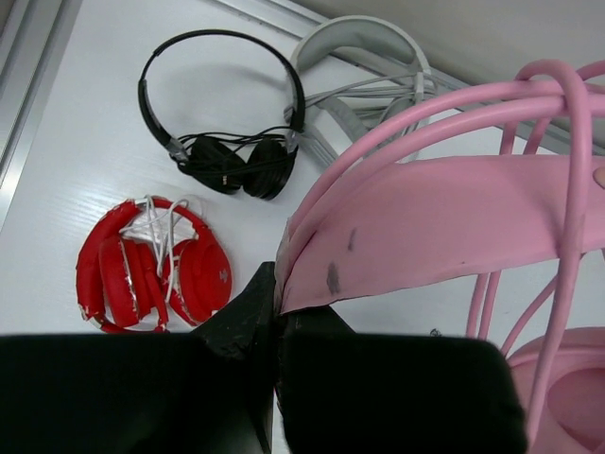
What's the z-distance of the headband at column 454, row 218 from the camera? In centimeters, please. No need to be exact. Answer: 9 centimeters.
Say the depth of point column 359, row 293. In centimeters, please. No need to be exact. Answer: 9 centimeters.
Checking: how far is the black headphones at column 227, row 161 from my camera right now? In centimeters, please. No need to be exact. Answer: 38 centimeters.
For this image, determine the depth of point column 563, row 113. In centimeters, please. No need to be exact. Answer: 9 centimeters.
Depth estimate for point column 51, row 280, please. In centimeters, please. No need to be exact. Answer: 40 centimeters.
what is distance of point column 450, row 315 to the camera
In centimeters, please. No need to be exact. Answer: 52 centimeters.
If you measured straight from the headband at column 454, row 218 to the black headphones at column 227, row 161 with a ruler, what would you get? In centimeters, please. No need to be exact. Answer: 31 centimeters.
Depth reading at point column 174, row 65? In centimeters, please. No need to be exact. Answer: 43 centimeters.
